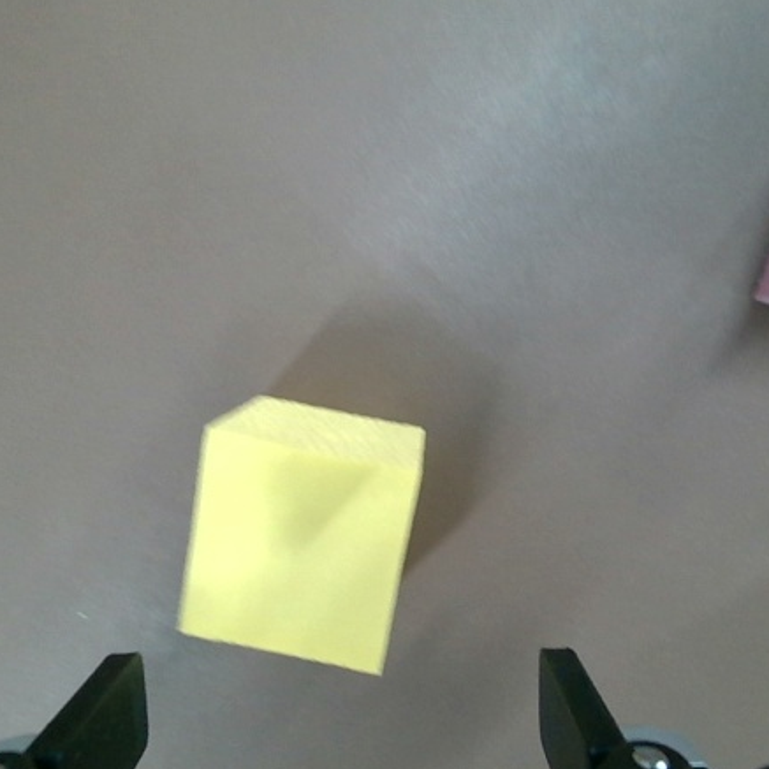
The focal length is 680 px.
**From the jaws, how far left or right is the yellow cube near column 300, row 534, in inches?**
0.5 to the left

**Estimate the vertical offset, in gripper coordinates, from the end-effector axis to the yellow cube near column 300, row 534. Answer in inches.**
0.9 up

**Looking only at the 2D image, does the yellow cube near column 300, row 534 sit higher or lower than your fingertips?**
higher

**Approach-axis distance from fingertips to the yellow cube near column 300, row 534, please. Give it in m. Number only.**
0.031

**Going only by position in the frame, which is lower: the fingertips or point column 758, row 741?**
point column 758, row 741

